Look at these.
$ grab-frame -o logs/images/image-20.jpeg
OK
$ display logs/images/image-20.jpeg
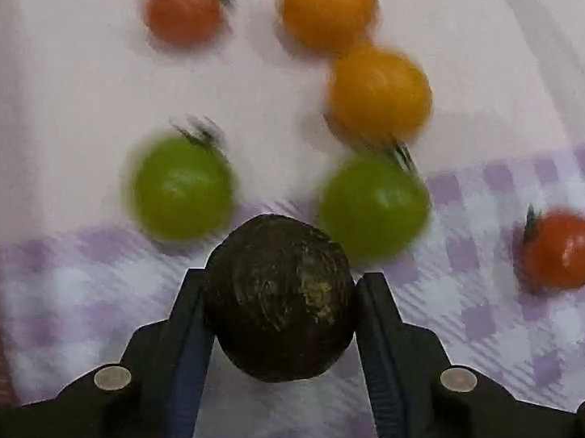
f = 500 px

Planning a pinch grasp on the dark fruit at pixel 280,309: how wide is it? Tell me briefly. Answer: About 1.4 inches.
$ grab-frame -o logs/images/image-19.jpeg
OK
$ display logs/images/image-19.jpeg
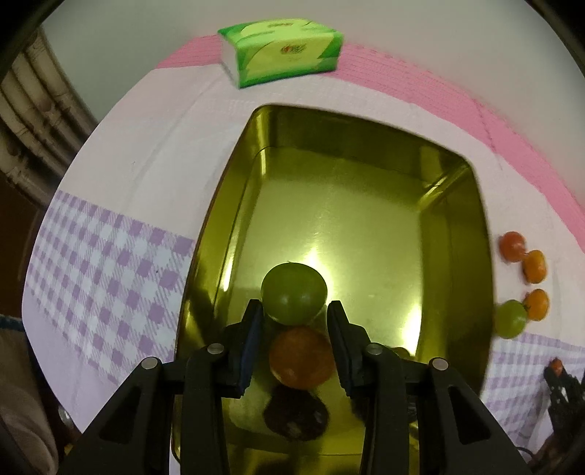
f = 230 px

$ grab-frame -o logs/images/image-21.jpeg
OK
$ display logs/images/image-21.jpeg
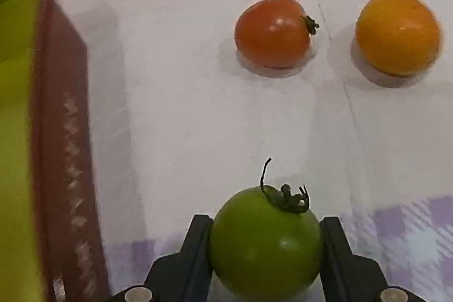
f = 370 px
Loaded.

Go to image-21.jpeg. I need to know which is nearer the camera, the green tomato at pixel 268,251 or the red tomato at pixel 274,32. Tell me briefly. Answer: Should be the green tomato.
